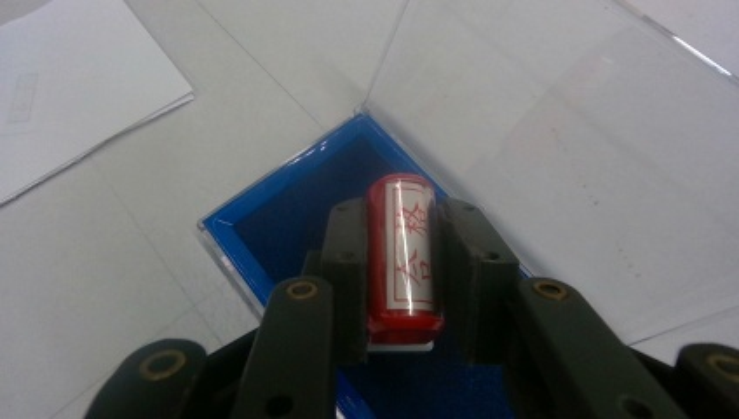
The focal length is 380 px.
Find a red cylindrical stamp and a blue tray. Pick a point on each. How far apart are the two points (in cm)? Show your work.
Red cylindrical stamp: pixel (406, 322), depth ≈ 8.6 cm
Blue tray: pixel (265, 229), depth ≈ 14.7 cm
Offset in the image plane ≈ 5.2 cm
Depth offset = 14.7 - 8.6 = 6.1 cm
Total distance = √(offset in the image plane² + depth offset²) = √(5.2² + 6.1²) = 8.0 cm
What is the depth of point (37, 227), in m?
0.160
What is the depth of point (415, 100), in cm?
19.0
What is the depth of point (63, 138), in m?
0.174
